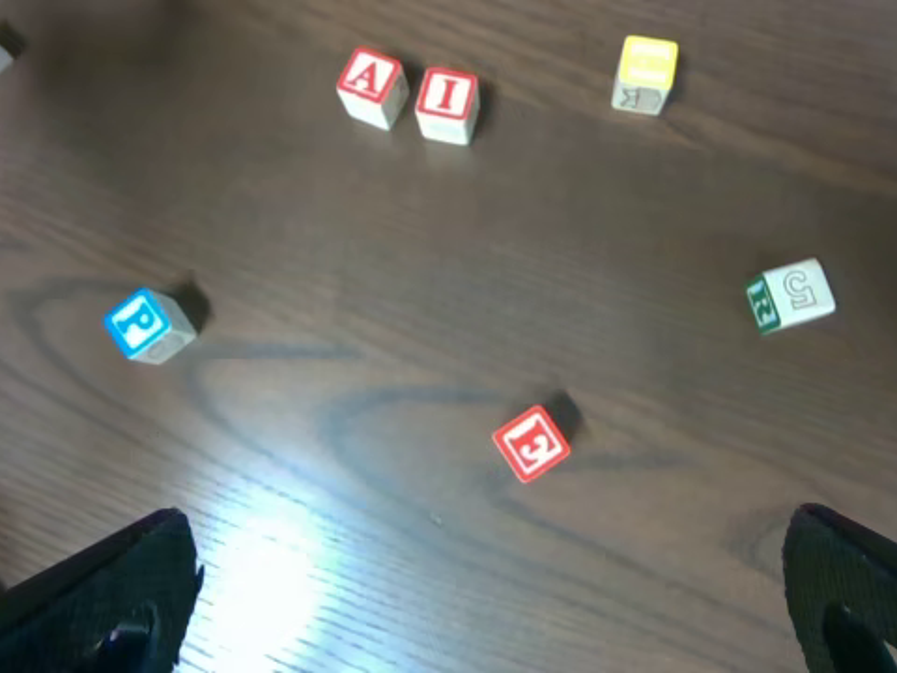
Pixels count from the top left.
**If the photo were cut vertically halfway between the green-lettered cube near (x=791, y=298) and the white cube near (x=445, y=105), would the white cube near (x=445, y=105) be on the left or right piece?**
left

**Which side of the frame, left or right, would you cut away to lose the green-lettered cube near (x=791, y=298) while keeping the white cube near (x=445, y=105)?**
right

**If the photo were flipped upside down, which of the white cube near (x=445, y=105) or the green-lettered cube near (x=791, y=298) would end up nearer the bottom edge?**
the white cube

